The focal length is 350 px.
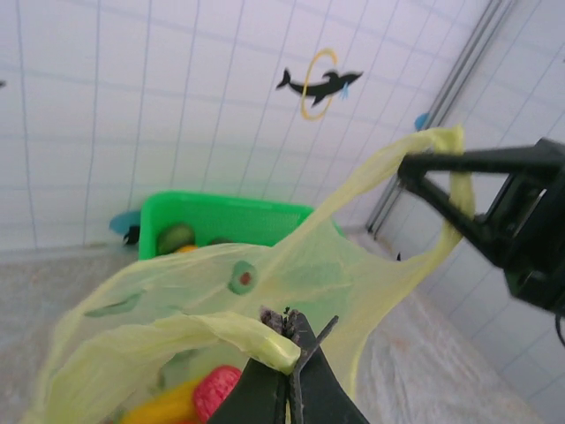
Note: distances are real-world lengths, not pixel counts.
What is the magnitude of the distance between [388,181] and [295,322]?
883 mm

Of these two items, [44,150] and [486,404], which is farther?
[486,404]

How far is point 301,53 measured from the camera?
1.904ft

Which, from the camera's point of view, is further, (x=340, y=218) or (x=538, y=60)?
(x=340, y=218)

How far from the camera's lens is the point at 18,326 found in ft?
1.464

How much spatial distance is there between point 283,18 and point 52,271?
528 mm

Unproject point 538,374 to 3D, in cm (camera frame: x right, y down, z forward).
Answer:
(50.2, 31.3, 67.0)

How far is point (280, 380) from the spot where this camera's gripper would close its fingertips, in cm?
3.1

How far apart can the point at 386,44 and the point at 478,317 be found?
61.1cm

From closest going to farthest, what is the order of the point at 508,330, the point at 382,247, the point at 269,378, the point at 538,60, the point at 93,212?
the point at 269,378 < the point at 93,212 < the point at 538,60 < the point at 508,330 < the point at 382,247

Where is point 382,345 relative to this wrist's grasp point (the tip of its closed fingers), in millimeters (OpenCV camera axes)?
(180, 204, 523)

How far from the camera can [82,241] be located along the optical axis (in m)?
0.603

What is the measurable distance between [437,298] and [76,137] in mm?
826

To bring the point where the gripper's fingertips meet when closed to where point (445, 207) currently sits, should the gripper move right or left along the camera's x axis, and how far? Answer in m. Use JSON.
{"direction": "right", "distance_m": 0.095}

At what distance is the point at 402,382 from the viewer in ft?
1.854

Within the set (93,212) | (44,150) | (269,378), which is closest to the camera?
(269,378)

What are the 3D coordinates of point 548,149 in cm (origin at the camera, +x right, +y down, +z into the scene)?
(14.3, -3.4, 18.3)

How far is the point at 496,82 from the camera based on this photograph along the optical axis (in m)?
0.720

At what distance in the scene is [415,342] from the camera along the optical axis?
0.650 meters

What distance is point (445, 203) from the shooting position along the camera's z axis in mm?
201

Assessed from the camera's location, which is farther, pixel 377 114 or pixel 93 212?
pixel 377 114

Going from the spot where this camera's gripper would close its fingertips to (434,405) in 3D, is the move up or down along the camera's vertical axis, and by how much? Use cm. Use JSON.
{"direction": "down", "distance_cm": 27.5}

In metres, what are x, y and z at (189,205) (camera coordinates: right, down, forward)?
(-0.169, -0.015, 0.635)

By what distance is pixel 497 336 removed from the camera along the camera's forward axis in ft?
2.394

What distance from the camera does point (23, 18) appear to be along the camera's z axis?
0.393 metres

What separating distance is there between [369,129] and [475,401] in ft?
1.817

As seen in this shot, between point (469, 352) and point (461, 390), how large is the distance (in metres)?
0.106
